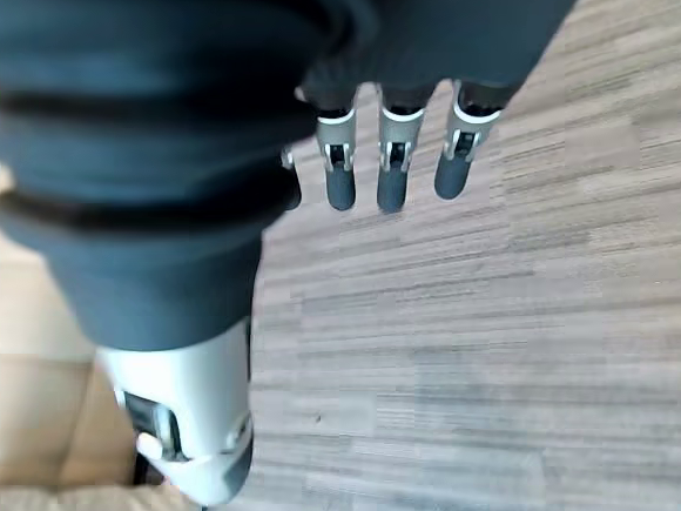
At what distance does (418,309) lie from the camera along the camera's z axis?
68.2cm

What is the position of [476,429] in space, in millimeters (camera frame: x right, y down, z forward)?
(207, 266, 564)

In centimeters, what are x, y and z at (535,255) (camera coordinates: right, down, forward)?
(31.7, 0.1, 62.4)

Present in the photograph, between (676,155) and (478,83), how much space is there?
0.69m

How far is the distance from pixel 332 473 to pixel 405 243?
0.45 meters

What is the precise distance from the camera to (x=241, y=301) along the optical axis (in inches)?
2.41

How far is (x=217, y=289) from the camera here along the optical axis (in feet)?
0.18

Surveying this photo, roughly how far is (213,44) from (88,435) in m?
0.85

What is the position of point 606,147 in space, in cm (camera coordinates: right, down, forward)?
(43.0, -17.4, 63.6)

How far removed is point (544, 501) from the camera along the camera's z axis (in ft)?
1.62

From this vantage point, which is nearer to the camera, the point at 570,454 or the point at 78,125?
the point at 78,125

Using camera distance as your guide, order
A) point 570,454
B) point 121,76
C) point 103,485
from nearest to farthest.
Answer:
point 121,76 → point 570,454 → point 103,485

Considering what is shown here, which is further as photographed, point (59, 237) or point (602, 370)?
point (602, 370)

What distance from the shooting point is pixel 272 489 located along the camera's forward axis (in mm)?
679

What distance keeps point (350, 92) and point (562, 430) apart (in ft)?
1.94

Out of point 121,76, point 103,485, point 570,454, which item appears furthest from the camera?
point 103,485

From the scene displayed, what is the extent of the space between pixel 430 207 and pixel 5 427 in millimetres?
869

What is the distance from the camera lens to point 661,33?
2.168ft

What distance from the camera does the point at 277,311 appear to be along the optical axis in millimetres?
849

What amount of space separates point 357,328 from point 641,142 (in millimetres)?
550

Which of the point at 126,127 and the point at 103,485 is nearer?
the point at 126,127

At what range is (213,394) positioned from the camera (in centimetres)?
6.5

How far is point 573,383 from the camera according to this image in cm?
53.4
